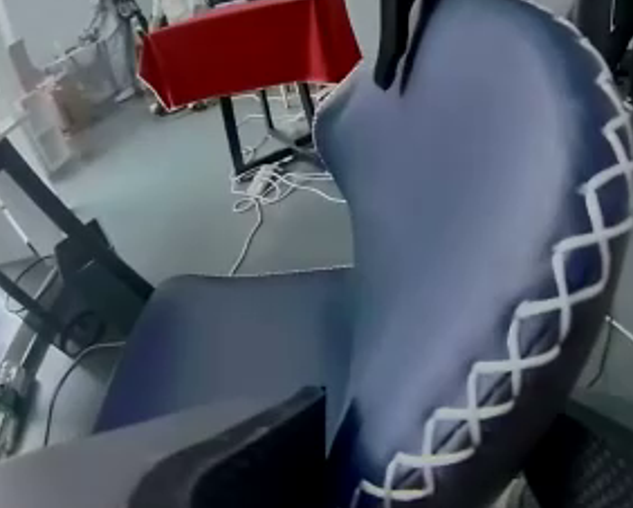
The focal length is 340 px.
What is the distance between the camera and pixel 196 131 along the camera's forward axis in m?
2.38

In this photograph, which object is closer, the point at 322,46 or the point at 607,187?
the point at 607,187

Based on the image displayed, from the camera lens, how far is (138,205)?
183.8 centimetres

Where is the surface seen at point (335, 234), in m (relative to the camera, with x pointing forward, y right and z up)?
(1.281, 0.069, 0.071)

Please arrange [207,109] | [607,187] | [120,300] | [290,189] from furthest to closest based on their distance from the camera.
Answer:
1. [207,109]
2. [290,189]
3. [120,300]
4. [607,187]

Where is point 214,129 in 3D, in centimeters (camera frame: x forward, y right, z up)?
(232.7, -73.4, 83.7)

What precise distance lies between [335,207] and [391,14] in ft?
4.20

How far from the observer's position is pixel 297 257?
4.075 feet

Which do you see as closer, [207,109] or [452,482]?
[452,482]

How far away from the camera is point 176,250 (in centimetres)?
145.8

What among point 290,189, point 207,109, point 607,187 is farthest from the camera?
point 207,109

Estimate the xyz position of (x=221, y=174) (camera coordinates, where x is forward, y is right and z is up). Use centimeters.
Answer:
(182.5, -51.5, 41.0)

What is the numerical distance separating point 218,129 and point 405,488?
8.268 feet

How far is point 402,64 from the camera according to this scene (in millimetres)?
134

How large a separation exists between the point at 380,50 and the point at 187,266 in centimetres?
134.9

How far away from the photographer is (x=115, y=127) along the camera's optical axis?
3045mm

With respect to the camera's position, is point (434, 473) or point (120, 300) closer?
point (434, 473)

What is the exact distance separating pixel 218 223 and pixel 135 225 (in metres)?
0.52

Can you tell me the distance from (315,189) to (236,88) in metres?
0.53

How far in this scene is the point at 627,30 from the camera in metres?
1.38

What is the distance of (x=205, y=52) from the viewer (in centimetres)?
117.5

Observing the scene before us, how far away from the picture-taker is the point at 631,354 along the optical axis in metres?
0.65

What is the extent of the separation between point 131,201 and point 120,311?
3.383 ft
